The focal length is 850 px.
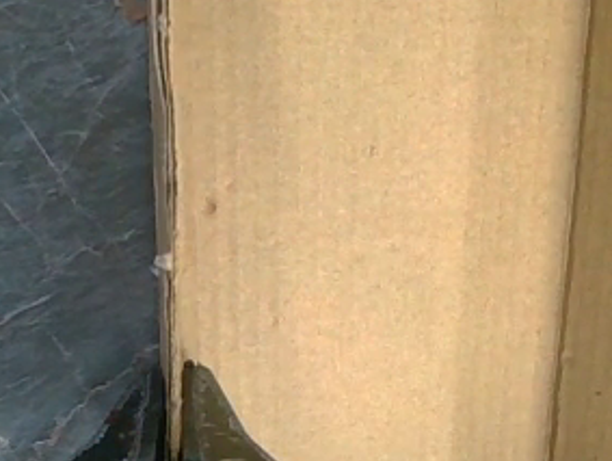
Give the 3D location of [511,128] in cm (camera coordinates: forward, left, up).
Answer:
(17.3, -3.9, 1.9)

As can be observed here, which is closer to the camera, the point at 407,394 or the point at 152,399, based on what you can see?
the point at 152,399

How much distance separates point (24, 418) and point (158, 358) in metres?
0.026

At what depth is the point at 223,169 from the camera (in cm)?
14.7

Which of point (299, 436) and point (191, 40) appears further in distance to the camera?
point (299, 436)

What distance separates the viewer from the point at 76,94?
0.134 metres

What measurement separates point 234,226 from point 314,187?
0.017m

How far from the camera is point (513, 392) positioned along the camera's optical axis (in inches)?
7.35

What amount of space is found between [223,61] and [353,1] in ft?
0.086

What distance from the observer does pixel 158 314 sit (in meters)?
0.146

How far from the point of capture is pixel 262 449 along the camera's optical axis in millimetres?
104

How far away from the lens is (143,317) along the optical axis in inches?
5.74

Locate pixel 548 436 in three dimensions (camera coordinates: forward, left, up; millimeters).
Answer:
(195, -53, -46)

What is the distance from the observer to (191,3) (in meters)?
0.140

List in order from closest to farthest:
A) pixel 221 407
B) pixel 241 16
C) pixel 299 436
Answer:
pixel 221 407 < pixel 241 16 < pixel 299 436

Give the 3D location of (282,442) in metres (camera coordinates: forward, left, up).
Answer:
(0.163, 0.005, -0.041)

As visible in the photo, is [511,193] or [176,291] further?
[511,193]

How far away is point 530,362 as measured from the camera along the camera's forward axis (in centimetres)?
18.8

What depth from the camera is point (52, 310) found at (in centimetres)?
13.8

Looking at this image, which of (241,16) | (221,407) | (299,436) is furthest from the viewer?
(299,436)

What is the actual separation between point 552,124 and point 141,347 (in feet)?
0.305

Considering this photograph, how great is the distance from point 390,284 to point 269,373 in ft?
0.095
